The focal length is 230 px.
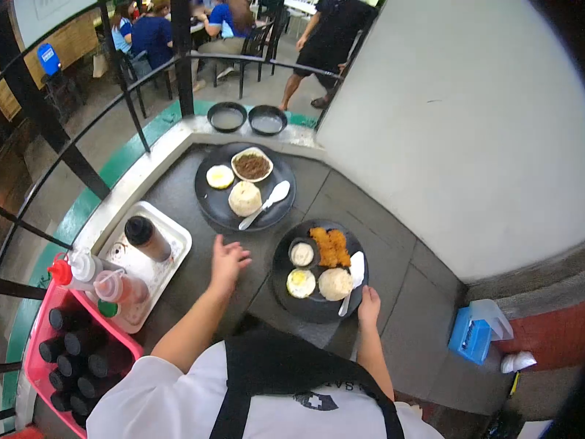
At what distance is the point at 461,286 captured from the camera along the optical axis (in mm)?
718

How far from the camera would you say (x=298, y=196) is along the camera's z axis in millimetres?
633

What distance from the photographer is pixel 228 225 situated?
549 mm

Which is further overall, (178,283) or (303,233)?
(303,233)

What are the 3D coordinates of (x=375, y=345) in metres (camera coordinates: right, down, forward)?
(0.208, 0.299, 0.453)

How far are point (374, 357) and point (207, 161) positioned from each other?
0.670m

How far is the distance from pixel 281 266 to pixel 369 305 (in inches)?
9.94

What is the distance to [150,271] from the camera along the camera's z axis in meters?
0.454

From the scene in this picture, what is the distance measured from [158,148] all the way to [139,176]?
97 mm

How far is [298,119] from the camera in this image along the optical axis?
2.348 ft

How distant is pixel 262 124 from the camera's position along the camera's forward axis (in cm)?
59.8

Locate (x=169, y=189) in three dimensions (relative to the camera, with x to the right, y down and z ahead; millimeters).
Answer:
(-337, -86, 550)

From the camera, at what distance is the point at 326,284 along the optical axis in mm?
530

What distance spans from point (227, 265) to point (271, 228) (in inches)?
6.98

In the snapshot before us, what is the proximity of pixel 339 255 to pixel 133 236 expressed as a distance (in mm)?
483

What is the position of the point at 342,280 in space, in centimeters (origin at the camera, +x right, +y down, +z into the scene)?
(12.3, 14.6, 52.4)

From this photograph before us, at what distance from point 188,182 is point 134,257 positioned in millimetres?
249

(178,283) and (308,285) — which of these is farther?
(308,285)

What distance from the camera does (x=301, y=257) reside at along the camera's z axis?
55.3 centimetres

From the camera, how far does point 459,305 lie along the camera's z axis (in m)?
0.673
